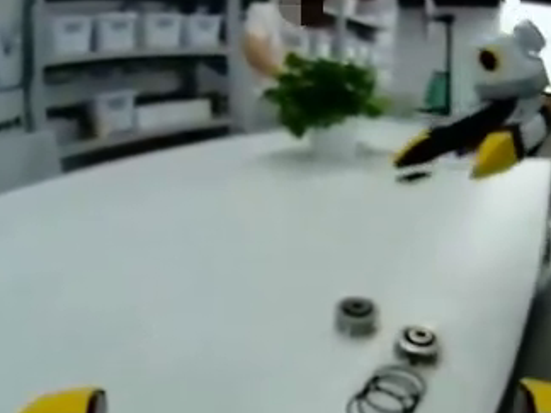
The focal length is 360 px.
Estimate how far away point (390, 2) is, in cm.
418.1
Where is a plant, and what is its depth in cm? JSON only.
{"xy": [320, 94], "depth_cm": 92.0}
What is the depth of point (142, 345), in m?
0.297
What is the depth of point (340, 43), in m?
3.496
